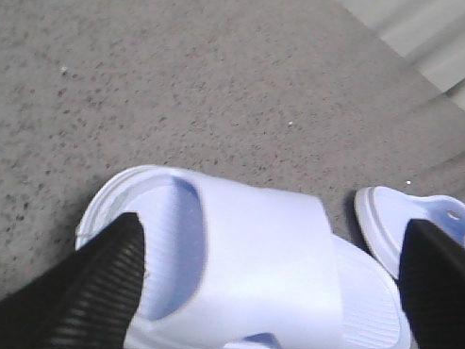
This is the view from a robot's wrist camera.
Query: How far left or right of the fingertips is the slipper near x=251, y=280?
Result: left 0.4in
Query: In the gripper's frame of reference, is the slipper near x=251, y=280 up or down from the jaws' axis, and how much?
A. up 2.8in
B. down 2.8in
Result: B
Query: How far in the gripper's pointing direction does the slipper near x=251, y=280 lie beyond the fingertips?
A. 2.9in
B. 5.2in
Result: A
